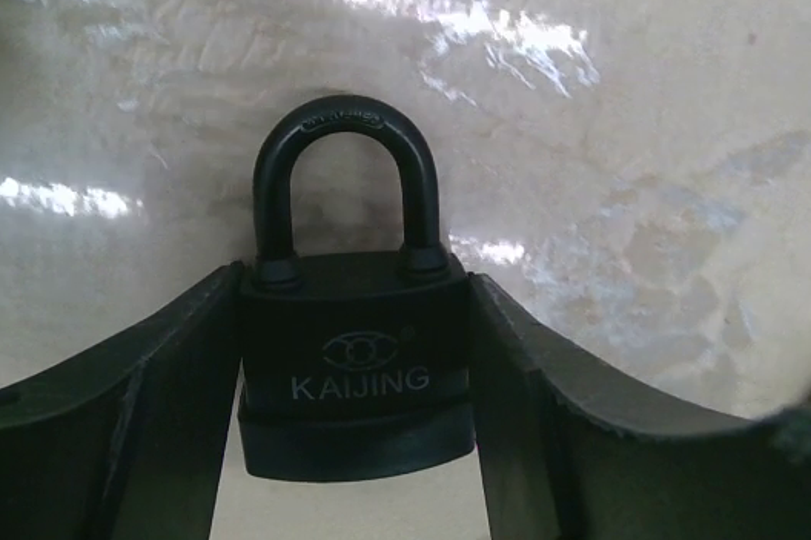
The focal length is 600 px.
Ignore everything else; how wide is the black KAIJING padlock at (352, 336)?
0.049 m

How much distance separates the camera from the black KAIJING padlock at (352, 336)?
0.127 m

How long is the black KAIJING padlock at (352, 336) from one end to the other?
0.083 m

